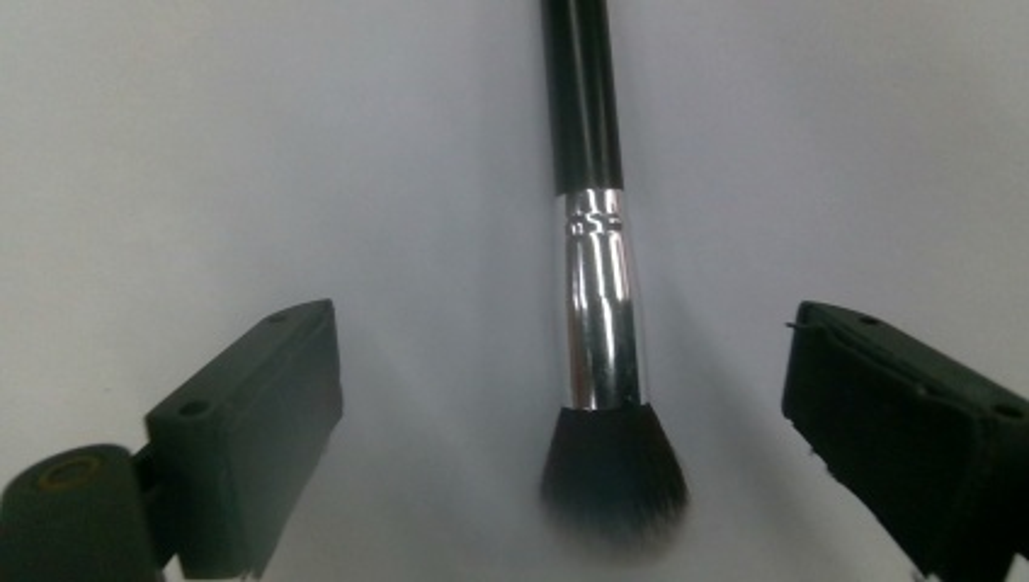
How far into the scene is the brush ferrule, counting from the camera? 12.0 centimetres
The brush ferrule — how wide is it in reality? 1.6 centimetres
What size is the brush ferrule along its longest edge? 4.9 centimetres
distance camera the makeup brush 11.2 centimetres
